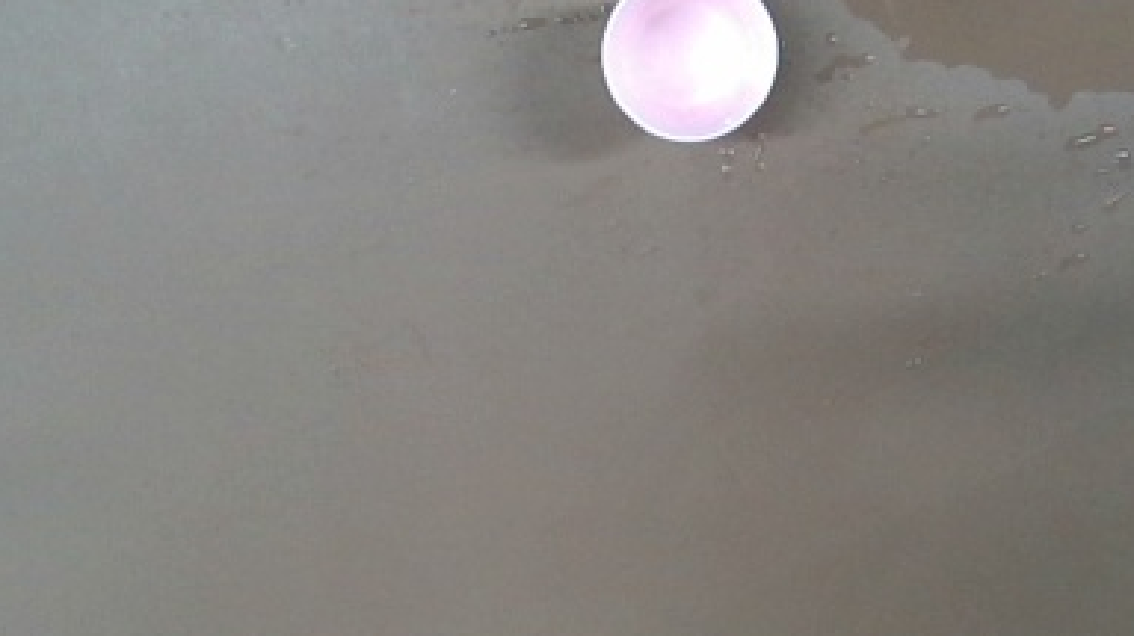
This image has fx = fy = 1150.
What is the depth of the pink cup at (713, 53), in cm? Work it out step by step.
True size ≈ 7.8 cm
Edges: (602, 53), (777, 53)
Size in the image = 777 − 602 = 175 px
Distance from the camera = focal length × true size / size in the image = 1150 × 7.8 / 175 = 51.3 cm
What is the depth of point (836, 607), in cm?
65.4
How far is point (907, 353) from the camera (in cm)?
62.1
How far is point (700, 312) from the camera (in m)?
0.617
